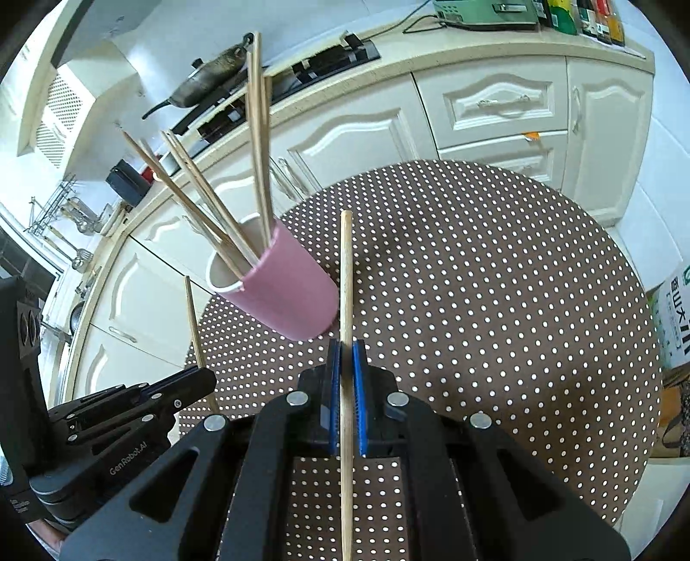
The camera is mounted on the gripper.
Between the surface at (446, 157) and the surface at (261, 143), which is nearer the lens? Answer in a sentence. It's the surface at (261, 143).
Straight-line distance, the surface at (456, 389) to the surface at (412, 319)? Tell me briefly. Just about 7.2 cm.
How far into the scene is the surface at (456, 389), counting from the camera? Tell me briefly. 17.6 cm, roughly.
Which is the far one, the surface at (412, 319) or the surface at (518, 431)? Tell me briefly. The surface at (412, 319), I'd say.
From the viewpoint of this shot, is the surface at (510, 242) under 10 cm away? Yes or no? No.
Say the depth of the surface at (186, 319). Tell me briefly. Somewhere near 109.9 cm.
